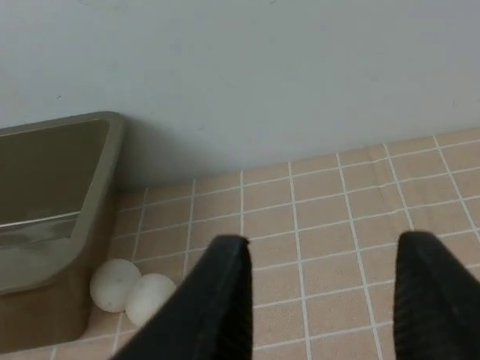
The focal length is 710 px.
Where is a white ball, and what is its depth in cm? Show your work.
Pixel: (115, 275)
Edges: (100, 307), (124, 260)
Apparent size = √((124 - 100)² + (307 - 260)²) = 53 px
Physical size ≈ 3.8 cm
Depth = focal length × physical size / apparent size = 710 × 3.8 / 53 = 50.9 cm
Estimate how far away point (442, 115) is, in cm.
68.0
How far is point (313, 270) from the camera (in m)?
0.555
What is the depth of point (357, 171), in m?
0.658
